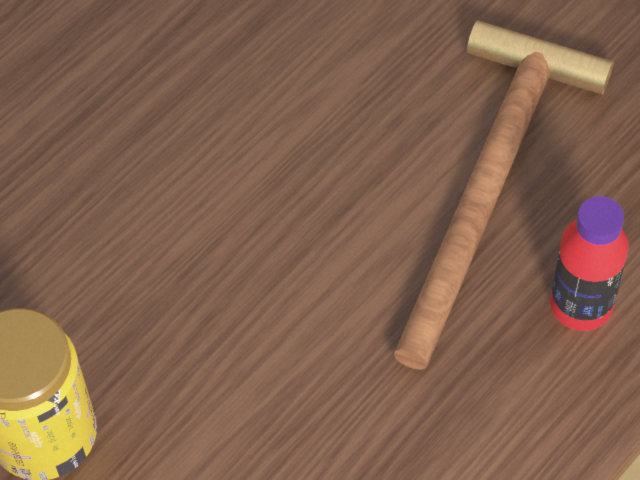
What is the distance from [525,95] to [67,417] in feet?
1.419

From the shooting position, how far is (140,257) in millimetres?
1269

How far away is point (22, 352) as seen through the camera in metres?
1.093

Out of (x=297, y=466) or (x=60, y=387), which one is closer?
(x=60, y=387)

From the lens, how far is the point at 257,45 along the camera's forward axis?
1369mm

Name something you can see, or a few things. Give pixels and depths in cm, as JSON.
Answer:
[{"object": "hammer", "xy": [491, 169], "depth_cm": 127.3}]

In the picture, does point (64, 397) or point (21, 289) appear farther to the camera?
point (21, 289)

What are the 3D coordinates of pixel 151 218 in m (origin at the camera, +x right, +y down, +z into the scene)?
(-0.125, -0.016, 1.287)

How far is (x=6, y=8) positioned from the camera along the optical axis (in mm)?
1393

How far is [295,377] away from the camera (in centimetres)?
121.6

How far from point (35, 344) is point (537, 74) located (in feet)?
1.490

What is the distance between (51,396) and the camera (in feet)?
3.577

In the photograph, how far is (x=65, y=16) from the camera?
138.8 cm

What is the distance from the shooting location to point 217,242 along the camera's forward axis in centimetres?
127.5

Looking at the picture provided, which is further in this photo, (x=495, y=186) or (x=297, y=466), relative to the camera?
(x=495, y=186)

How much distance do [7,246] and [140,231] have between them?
98 mm

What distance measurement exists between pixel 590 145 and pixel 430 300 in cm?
19.6

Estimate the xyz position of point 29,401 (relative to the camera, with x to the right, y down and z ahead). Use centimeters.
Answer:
(-18.1, 10.1, 108.0)
